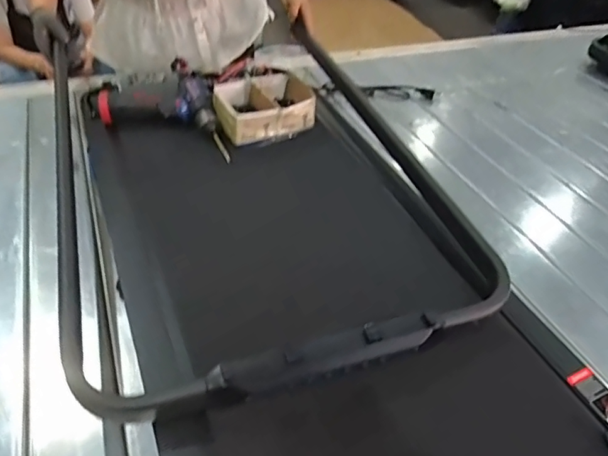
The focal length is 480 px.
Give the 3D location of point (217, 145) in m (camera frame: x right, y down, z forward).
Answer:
(-0.157, -0.151, 0.878)

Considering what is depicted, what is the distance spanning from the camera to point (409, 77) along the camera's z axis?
4.658ft

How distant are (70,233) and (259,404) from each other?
0.340 metres

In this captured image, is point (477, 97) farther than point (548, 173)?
Yes

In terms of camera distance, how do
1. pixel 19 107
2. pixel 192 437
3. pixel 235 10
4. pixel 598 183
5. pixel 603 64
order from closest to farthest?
pixel 192 437 → pixel 598 183 → pixel 19 107 → pixel 235 10 → pixel 603 64

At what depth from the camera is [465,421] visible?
535 mm

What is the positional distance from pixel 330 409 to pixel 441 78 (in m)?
1.103

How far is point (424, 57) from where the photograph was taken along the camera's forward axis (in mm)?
1380

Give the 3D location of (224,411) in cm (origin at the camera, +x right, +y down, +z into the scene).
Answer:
(-8.3, 19.1, 50.2)

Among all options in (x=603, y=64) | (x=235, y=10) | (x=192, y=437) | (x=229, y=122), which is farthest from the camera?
(x=603, y=64)

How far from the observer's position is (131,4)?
1171mm

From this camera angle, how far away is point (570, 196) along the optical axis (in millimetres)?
984

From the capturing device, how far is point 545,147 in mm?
1080

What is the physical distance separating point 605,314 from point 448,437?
38.6 centimetres

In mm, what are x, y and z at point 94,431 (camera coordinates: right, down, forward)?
(-239, 231, 549)

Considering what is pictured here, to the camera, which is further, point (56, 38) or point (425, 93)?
point (425, 93)

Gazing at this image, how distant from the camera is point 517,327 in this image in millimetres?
624

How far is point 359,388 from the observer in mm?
529

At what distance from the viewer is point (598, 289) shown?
0.776m

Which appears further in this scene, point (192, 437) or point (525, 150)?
point (525, 150)

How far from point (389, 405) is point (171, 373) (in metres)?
0.245

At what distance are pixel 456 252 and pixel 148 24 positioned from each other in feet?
3.105

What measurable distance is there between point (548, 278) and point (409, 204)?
0.252m
